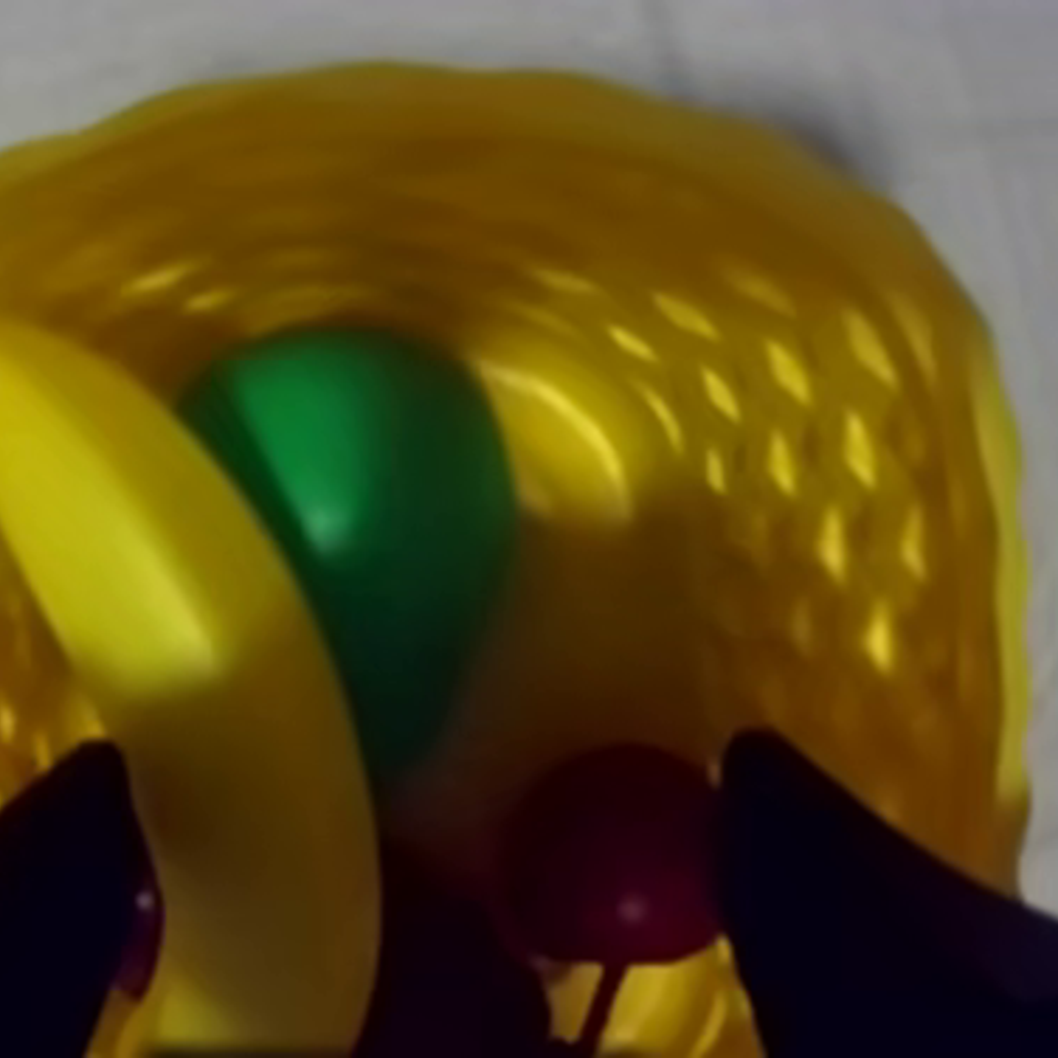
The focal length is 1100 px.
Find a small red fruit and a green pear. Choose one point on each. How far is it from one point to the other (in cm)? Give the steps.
Small red fruit: at (617, 848), depth ≈ 19.2 cm
Green pear: at (361, 507), depth ≈ 17.0 cm
Offset across the image ≈ 7.5 cm
Depth offset = 19.2 − 17.0 = 2.2 cm
Distance = √(offset across the image² + depth offset²) = √(7.5² + 2.2²) = 7.8 cm
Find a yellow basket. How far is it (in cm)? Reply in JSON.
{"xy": [845, 507], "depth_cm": 16.0}
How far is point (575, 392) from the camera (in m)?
0.194
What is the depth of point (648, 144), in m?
0.118
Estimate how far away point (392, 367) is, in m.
0.175
